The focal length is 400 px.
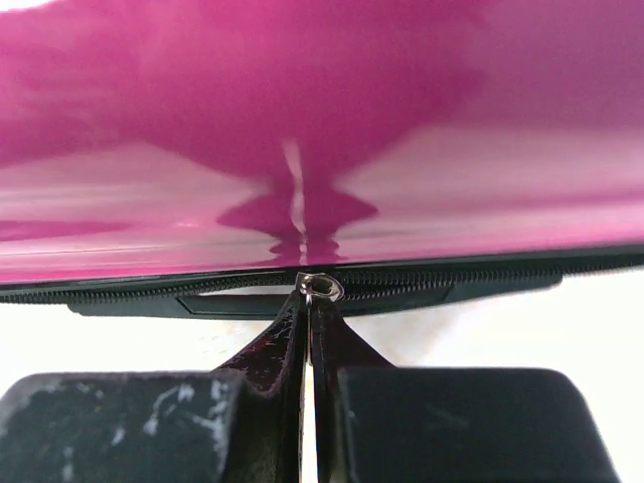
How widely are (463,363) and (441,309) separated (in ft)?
0.12

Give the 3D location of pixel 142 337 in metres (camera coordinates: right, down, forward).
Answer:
(-0.113, 0.058, 0.246)

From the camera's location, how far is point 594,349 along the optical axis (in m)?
0.25

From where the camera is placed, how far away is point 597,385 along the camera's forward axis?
24.4 cm

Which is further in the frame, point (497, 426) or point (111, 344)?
point (111, 344)

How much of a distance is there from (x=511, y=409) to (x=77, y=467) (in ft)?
0.11

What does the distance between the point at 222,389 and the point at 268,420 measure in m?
0.02

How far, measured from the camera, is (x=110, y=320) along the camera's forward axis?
247 mm

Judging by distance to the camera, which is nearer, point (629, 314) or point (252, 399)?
point (252, 399)

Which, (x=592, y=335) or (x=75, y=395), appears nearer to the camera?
(x=75, y=395)

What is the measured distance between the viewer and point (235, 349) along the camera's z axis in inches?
9.68

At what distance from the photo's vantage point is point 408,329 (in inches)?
9.73

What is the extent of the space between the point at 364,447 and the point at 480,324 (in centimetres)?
24.0

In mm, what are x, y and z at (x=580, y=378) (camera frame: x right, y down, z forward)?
(162, 84, 244)

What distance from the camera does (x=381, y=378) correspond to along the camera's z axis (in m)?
0.03

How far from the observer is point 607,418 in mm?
241

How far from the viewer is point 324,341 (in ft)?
0.31
